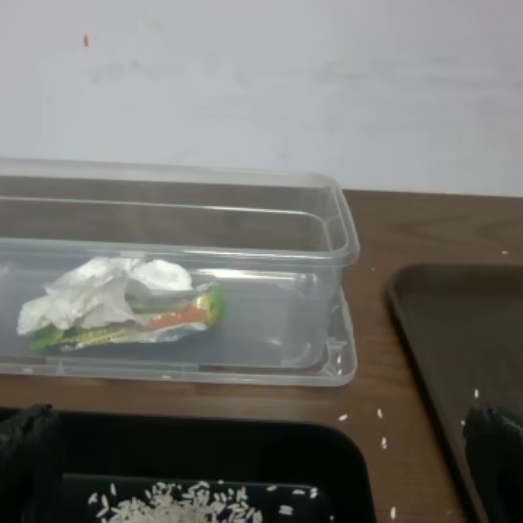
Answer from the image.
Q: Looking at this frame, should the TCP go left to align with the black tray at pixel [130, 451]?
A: Yes.
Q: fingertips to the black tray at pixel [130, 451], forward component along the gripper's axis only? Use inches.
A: 4.4 inches more.
